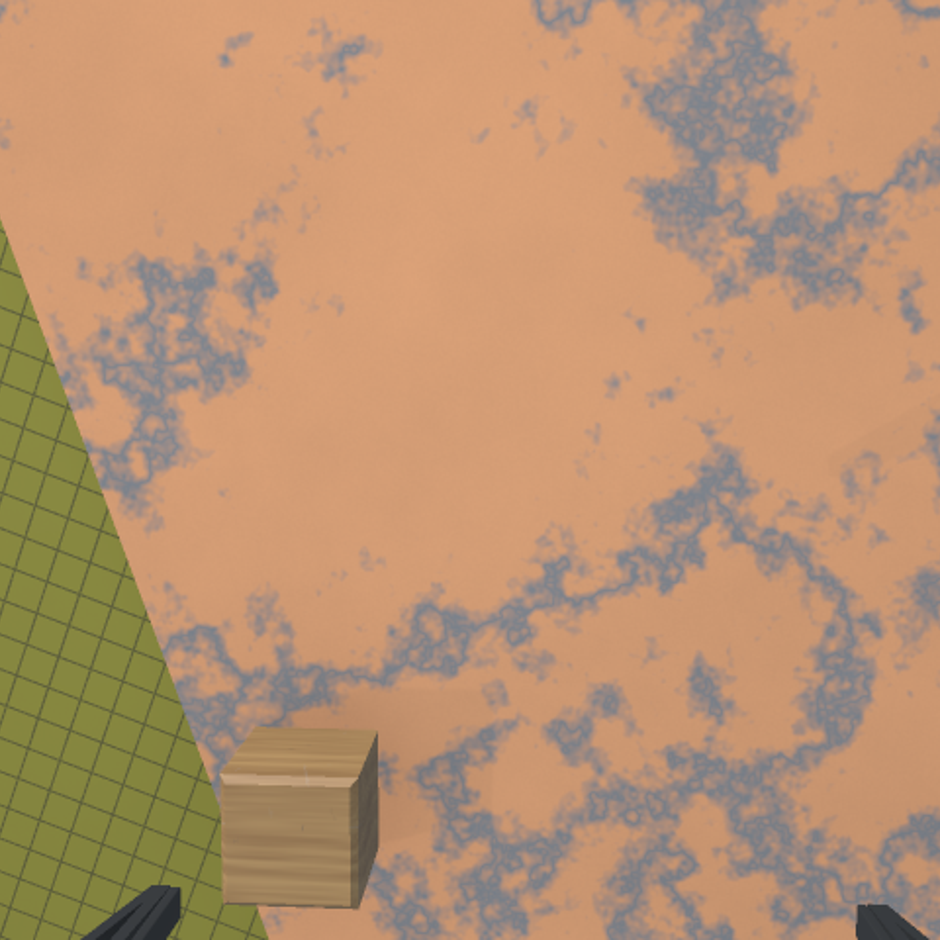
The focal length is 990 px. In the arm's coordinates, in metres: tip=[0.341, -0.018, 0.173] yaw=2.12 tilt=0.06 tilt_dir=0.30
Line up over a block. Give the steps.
Block: at (300, 817)
Spot straight below the gripper: (526, 659)
Offset right in the picture ≈ -0.048 m
Offset up in the picture ≈ -0.026 m
Picture right, in the arm's axes = (cos(yaw), sin(yaw)) = (cos(2.12), sin(2.12)) = (-0.522, 0.853)
Picture up, in the arm's axes = (-sin(yaw), cos(yaw)) = (-0.853, -0.522)
Move = offset right × picture right + offset up × picture up = -0.048 × (-0.522, 0.853) + (-0.026) × (-0.853, -0.522) = (0.047, -0.027) m
New position = tip + move = (0.341, -0.018) + (0.047, -0.027) = (0.388, -0.045) m
Distance to move = √(0.047² + (-0.027)²) = 0.054 m
Lined up before the move (within 0.02 m)? 0.054 ≥ 0.02, so no
